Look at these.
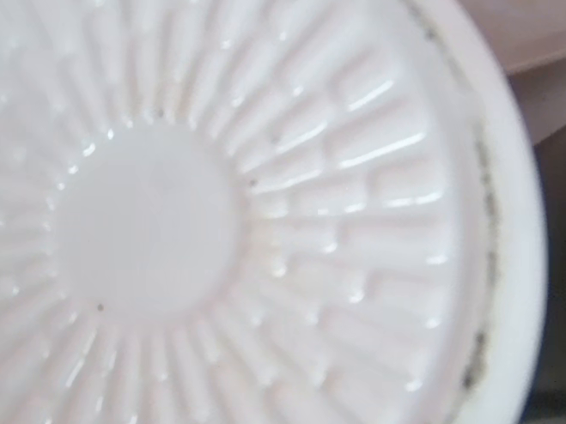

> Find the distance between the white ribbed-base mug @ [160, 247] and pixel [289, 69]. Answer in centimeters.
~2.4 cm
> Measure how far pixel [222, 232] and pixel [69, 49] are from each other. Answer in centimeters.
~2.6 cm
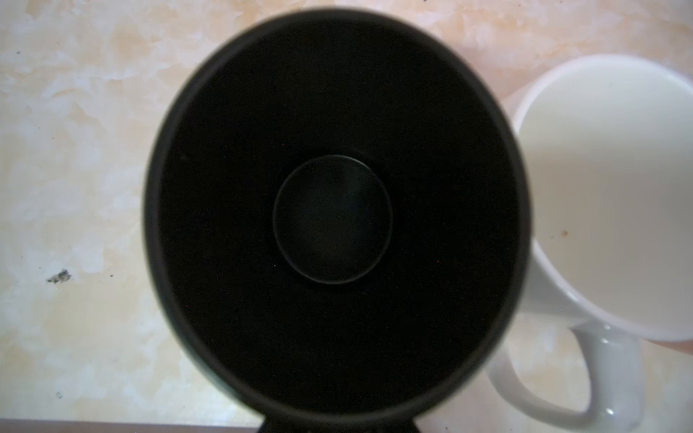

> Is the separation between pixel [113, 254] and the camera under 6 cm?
no
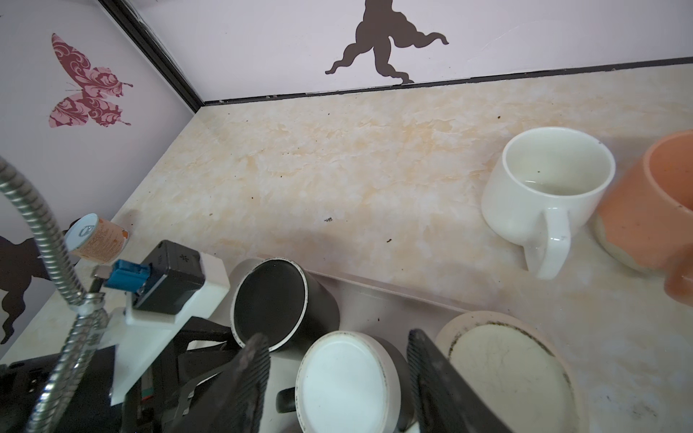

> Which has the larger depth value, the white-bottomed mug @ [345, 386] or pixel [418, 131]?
pixel [418, 131]
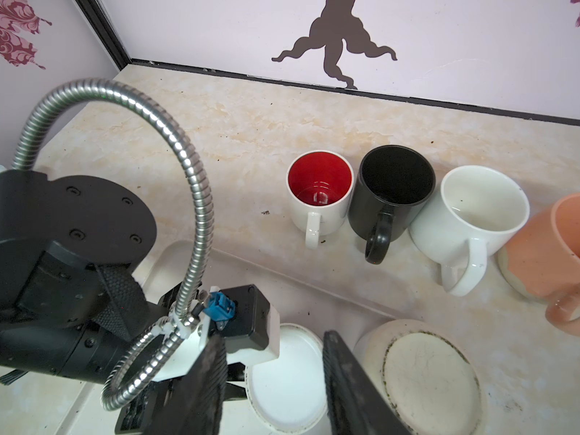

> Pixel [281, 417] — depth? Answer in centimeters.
~18.3 cm
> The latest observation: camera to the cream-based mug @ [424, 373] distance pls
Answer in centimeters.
~19.7 cm
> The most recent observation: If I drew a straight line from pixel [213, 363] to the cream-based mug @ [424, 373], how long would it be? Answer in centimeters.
~18.5 cm
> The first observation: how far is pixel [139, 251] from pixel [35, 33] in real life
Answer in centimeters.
~2.6 cm
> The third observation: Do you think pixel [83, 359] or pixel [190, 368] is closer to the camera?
pixel [83, 359]
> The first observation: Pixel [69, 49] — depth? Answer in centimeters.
~6.5 cm
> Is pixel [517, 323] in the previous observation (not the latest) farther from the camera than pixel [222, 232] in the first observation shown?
yes
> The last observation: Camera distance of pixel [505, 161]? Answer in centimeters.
~39.7 cm
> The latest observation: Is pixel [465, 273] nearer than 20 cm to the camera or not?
no
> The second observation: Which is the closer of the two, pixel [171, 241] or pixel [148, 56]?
pixel [171, 241]
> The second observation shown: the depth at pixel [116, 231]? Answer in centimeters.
~14.8 cm
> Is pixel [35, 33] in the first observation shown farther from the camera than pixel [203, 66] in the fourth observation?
no
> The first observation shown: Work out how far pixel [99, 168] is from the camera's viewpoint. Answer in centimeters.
~6.4 cm
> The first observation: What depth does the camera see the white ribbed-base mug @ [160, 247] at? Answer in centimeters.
~6.4 cm
